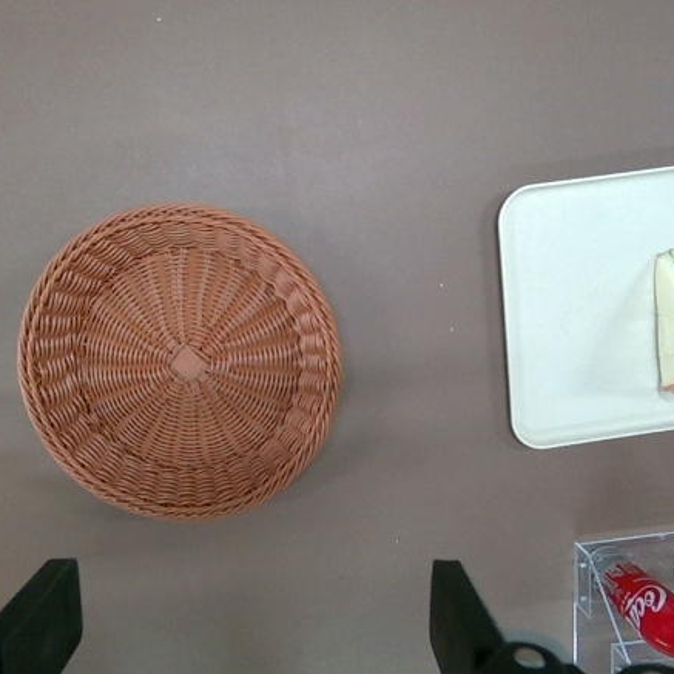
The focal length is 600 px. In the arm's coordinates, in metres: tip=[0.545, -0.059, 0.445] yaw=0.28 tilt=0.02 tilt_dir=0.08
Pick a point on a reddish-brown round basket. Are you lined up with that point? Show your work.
Reddish-brown round basket: at (182, 363)
Spot straight below the gripper: (279, 357)
Gap right in the image ~ -0.095 m
Gap up in the image ~ -0.004 m
Image right, in the arm's axes = (cos(yaw), sin(yaw)) = (cos(0.28), sin(0.28)) = (0.961, 0.276)
Image up, in the arm's axes = (-sin(yaw), cos(yaw)) = (-0.276, 0.961)
Move = gap right * image right + gap up * image up = -0.095 * (0.961, 0.276) + (-0.004) * (-0.276, 0.961) = (-0.090, -0.030) m
Goal = tip + move = (0.545, -0.059) + (-0.090, -0.030) = (0.455, -0.089) m
Length of the move = sqrt((-0.090)**2 + (-0.030)**2) = 0.095 m
Lined up (within 0.02 m)? 0.095 >= 0.02, so no
